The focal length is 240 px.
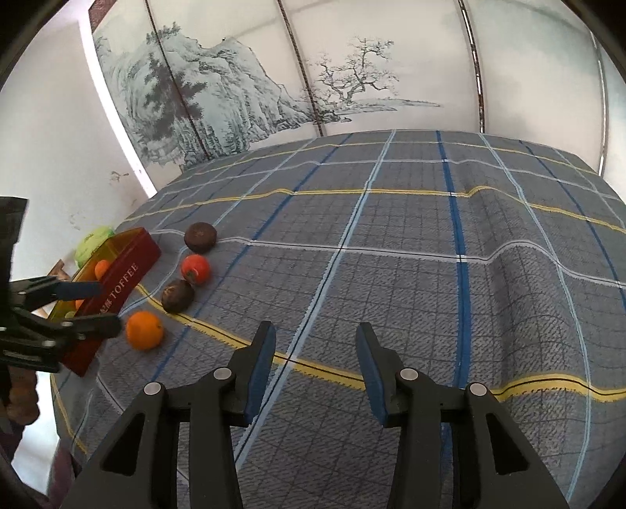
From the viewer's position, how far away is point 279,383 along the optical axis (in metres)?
0.135

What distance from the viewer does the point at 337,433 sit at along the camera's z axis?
4.12 inches

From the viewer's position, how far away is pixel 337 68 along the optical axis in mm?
515

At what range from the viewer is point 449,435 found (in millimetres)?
88

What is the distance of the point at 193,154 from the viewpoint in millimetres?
865

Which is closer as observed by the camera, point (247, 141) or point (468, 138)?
point (468, 138)

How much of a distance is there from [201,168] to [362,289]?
80.0 centimetres

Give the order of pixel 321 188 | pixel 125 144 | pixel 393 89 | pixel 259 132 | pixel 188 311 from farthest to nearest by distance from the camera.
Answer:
1. pixel 125 144
2. pixel 259 132
3. pixel 393 89
4. pixel 321 188
5. pixel 188 311

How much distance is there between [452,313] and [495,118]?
0.641 metres

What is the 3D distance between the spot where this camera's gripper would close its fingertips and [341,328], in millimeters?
31

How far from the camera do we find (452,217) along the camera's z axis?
0.677ft

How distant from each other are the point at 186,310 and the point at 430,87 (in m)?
0.716

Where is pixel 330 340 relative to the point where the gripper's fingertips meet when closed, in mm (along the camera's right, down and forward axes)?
(9, 12, 21)

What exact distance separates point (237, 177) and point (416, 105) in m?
0.509

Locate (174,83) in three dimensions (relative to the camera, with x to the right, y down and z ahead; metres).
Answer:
(-0.548, -0.715, 0.619)

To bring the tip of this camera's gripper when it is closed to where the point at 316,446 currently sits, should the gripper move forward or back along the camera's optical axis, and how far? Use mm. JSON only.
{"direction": "back", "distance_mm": 28}

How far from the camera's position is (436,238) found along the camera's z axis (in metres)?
0.192

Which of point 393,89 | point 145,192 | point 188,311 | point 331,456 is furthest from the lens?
point 145,192

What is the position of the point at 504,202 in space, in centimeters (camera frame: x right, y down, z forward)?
(19.2, -6.3, 17.9)

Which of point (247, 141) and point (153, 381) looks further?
point (247, 141)

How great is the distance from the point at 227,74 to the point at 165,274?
74.0 cm

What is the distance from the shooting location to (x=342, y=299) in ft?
0.566

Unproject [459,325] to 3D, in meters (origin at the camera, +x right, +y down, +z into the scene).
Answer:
(0.093, 0.038, 0.130)

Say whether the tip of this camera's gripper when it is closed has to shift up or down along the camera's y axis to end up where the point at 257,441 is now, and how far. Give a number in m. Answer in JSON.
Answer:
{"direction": "down", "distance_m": 0.064}

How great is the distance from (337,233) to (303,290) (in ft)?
0.245

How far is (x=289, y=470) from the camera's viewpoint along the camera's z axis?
93 millimetres

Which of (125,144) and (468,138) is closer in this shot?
(468,138)
